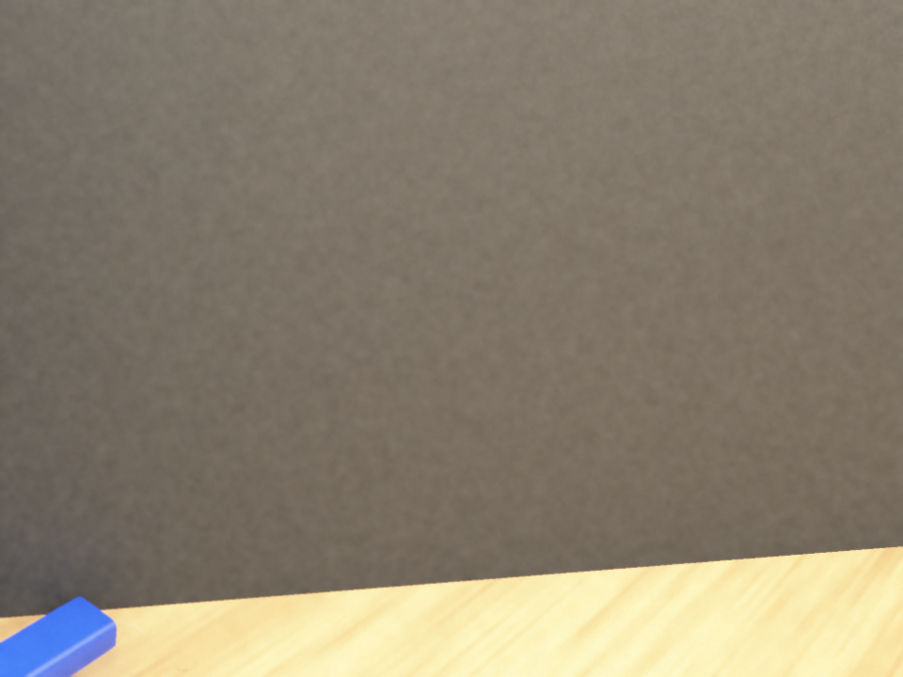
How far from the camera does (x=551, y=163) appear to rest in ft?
0.808

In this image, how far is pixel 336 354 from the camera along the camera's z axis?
9.97 inches

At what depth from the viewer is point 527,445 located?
0.931 feet

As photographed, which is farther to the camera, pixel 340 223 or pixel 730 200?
pixel 730 200

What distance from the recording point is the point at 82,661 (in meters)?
0.248

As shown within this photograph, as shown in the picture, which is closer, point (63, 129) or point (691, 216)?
point (63, 129)

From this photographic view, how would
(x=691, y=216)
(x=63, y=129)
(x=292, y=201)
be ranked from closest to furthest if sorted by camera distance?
(x=63, y=129)
(x=292, y=201)
(x=691, y=216)

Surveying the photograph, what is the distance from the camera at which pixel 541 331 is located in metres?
0.268

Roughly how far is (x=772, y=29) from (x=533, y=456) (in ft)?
0.372

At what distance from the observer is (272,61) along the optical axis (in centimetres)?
21.6

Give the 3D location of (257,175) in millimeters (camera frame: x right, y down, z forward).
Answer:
(-38, -32, 226)

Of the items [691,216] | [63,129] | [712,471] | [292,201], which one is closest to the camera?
[63,129]

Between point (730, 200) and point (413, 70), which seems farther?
point (730, 200)

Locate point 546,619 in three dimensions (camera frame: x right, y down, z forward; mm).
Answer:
(24, 71, 294)

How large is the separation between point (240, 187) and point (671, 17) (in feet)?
0.309

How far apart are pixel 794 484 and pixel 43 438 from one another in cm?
19.8

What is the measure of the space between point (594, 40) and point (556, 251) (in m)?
0.047

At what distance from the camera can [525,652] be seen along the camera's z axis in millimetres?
282

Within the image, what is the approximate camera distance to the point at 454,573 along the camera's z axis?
298 mm

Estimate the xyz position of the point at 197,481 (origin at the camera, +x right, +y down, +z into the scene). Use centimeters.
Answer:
(-5.7, 3.2, 25.8)

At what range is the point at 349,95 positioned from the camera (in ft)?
0.736

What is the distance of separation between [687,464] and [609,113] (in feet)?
0.344

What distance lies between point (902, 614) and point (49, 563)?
0.740 ft
